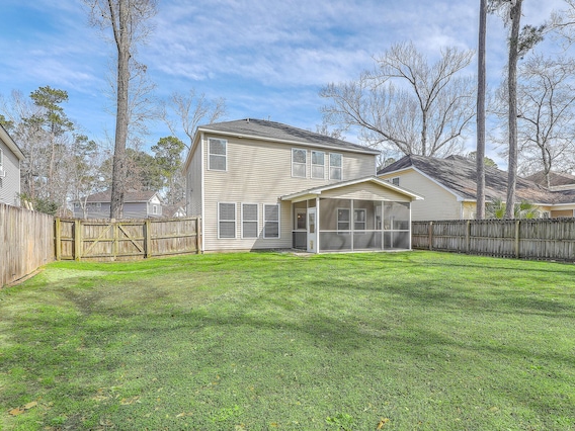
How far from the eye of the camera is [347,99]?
2698 cm

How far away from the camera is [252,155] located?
14.2 meters

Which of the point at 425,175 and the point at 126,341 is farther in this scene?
the point at 425,175

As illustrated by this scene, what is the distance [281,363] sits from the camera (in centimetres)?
295

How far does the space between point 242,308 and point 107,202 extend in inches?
1396

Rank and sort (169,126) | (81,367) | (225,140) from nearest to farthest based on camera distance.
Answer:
(81,367)
(225,140)
(169,126)

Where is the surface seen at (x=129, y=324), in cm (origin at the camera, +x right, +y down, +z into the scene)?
(-202, 139, 416)

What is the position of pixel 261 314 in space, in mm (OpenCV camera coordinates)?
(-355, 1377, 4475)

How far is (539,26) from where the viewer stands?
13667mm

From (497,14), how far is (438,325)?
55.5 ft

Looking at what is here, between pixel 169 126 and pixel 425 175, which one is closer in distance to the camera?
pixel 425 175

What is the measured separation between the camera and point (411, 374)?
2703mm

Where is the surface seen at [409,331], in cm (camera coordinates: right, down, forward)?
(145, 137, 374)

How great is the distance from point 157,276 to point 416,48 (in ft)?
86.6

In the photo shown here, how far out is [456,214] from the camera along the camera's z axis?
55.2 ft

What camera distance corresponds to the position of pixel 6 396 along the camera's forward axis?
2.46 meters

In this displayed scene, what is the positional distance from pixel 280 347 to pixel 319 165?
1282 cm

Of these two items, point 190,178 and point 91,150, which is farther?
point 91,150

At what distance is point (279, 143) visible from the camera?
1467 centimetres

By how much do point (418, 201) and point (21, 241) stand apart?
59.5 feet

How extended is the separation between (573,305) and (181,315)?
19.1ft

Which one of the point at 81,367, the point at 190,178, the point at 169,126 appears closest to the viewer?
the point at 81,367

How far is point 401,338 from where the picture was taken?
3.52 meters
